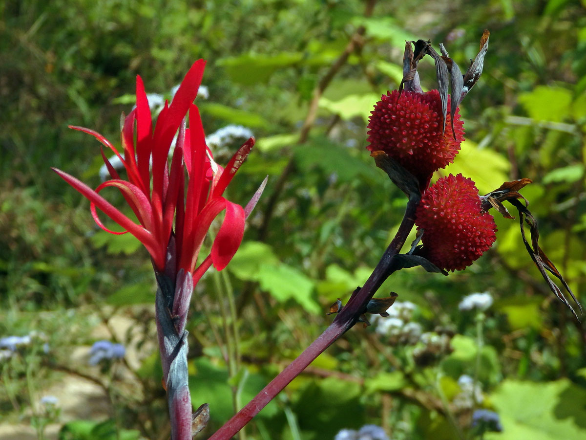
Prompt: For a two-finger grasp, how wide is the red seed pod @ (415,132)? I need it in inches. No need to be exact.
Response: 1 inch

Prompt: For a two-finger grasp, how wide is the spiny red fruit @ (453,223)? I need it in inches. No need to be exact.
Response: 1 inch

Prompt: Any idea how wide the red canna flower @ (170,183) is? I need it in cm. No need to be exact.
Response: 6 centimetres

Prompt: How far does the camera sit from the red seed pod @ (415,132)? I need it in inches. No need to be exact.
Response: 10 inches

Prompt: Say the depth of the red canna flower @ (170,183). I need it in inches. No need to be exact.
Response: 11 inches

